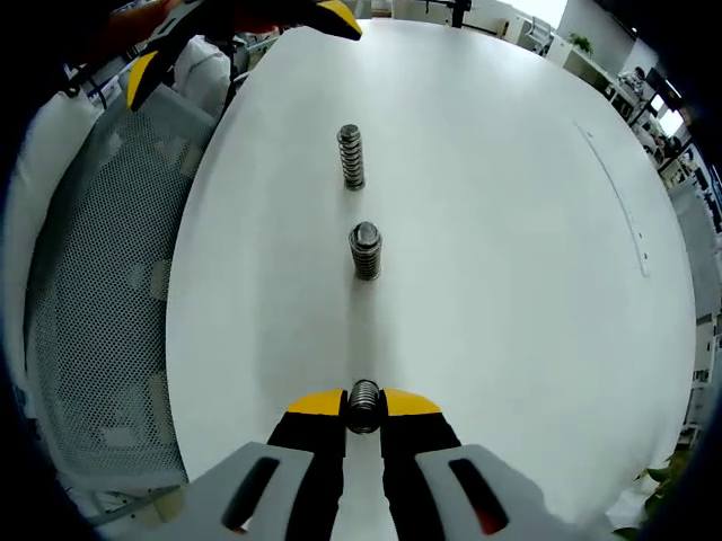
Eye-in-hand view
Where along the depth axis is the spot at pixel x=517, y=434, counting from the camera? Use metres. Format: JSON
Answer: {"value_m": 0.127}
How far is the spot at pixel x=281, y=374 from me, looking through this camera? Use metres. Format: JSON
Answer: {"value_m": 0.146}
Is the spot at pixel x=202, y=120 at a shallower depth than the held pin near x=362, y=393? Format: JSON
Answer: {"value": false}
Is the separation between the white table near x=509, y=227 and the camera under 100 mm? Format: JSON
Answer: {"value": false}
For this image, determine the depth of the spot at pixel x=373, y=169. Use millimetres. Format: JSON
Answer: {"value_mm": 185}
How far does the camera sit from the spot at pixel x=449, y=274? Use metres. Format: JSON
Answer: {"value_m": 0.160}
